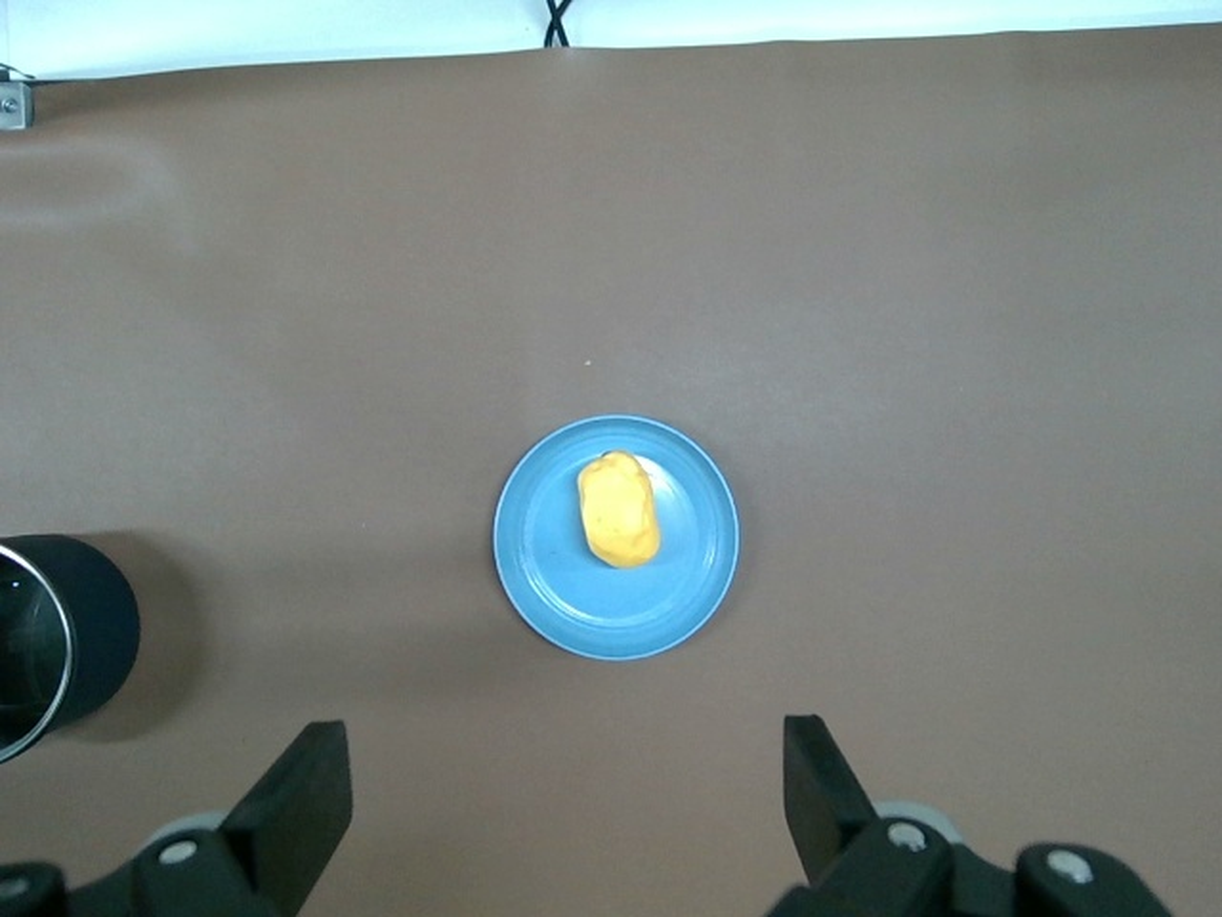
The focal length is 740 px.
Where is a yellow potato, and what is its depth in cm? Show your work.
Location: (613, 486)
Opposite edges: (607, 452), (628, 565)
Size in pixels = sqrt((628 - 607)^2 + (565 - 452)^2) = 115 px
Actual size: about 8.9 cm
Depth = focal length * actual size / size in pixels = 740 * 8.9 / 115 = 57.3 cm
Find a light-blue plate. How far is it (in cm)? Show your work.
Location: (596, 610)
Opposite edges: (530, 451), (703, 624)
Size in pixels = sqrt((703 - 530)^2 + (624 - 451)^2) = 245 px
Actual size: about 19.9 cm
Depth = focal length * actual size / size in pixels = 740 * 19.9 / 245 = 60.1 cm
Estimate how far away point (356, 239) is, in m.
0.618
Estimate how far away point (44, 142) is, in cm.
61.7
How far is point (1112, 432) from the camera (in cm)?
61.6
